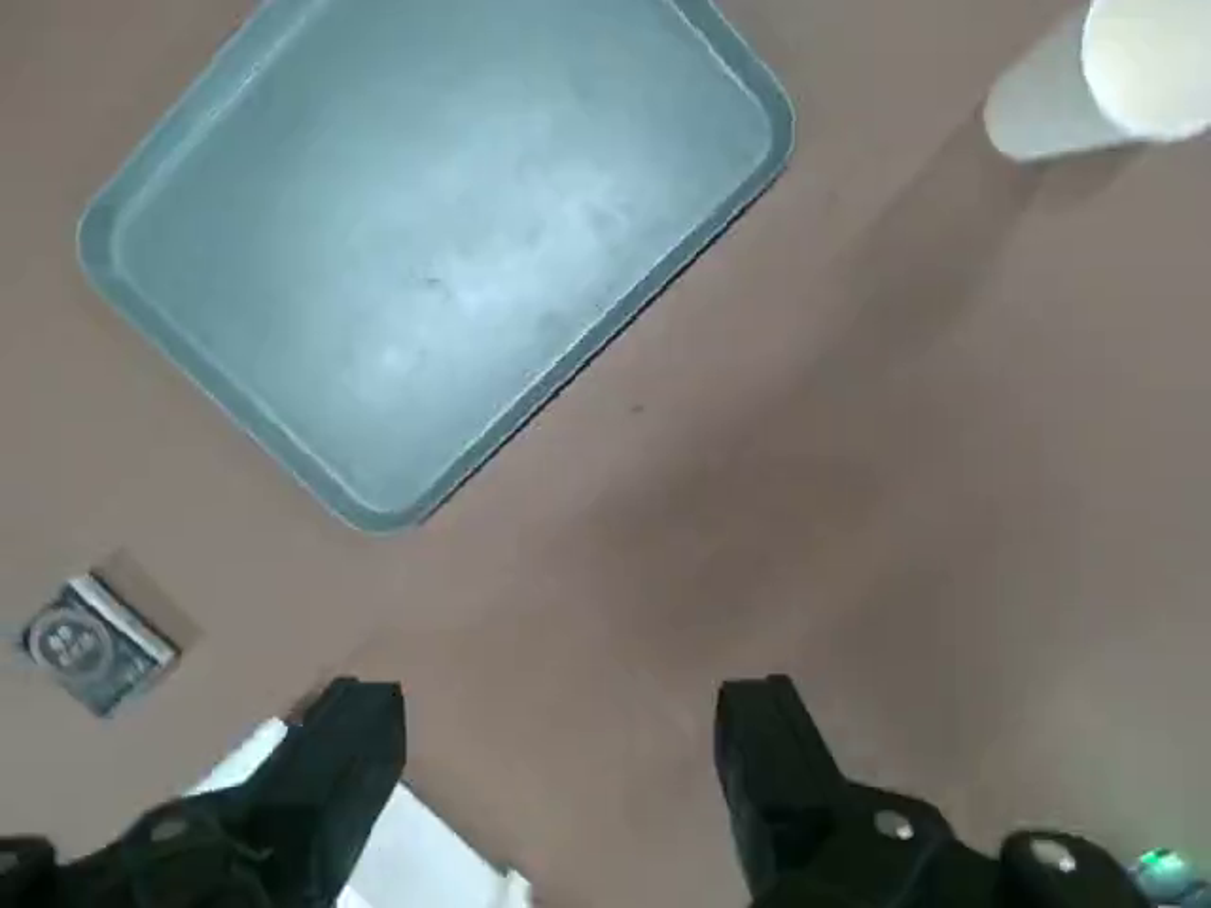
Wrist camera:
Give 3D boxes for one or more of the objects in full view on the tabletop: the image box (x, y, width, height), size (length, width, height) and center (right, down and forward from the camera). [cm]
- small black metal device: [21, 573, 159, 144], [7.6, 5.9, 2.5], [-31.0, 11.6, 44.9] cm

